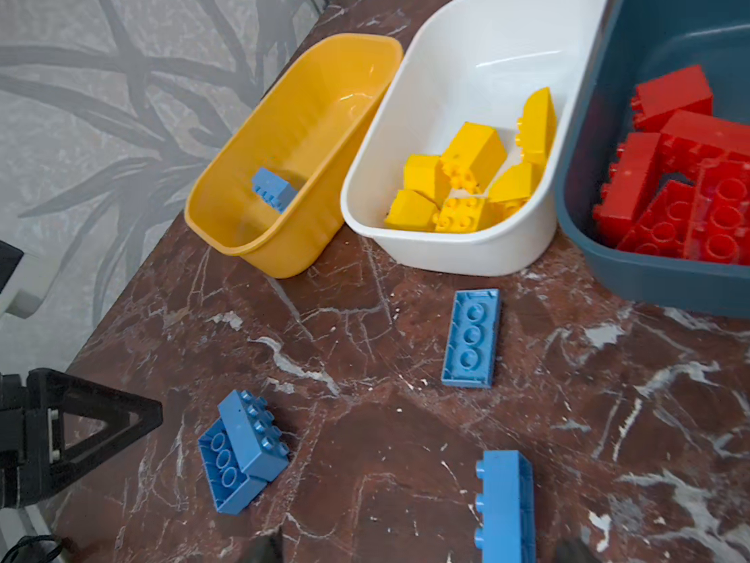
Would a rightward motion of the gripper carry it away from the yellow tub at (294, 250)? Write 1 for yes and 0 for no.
1
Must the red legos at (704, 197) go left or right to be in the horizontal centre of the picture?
Left.
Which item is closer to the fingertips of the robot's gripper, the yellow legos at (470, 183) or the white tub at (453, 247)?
The white tub.
